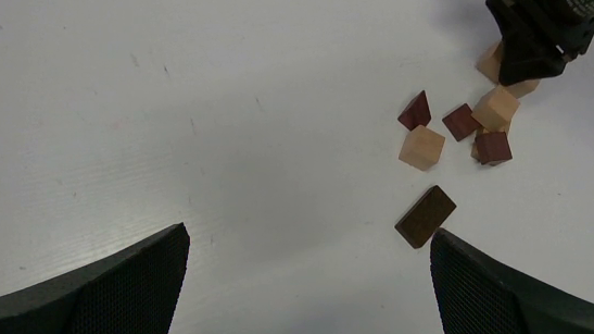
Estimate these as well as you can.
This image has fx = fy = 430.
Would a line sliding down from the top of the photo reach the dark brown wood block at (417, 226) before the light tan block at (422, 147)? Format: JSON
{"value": "no"}
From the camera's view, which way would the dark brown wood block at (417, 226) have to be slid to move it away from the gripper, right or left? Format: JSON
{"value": "right"}
